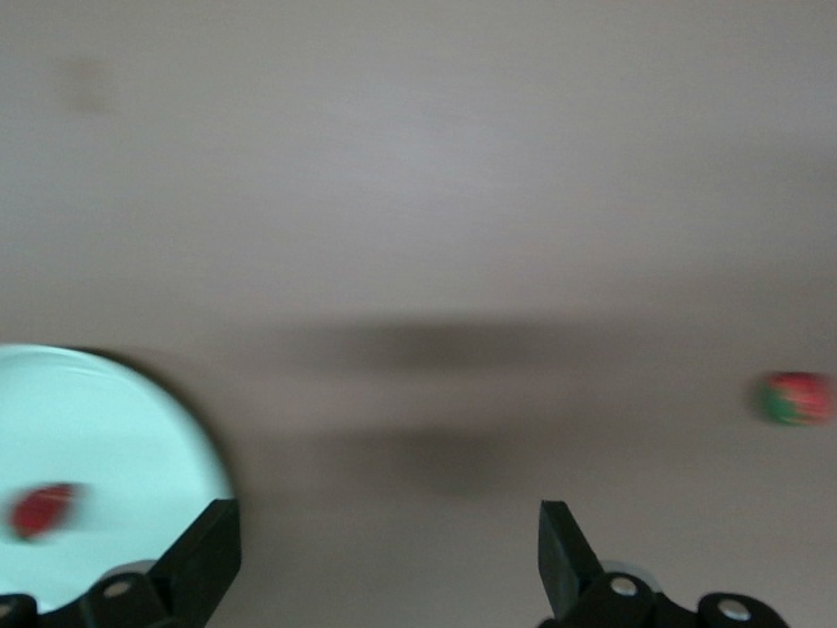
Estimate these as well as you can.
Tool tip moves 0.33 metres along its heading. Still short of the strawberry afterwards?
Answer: no
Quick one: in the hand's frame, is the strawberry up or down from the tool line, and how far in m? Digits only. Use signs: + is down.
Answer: -0.005
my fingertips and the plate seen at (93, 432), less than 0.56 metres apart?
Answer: yes
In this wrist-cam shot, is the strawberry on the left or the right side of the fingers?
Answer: right
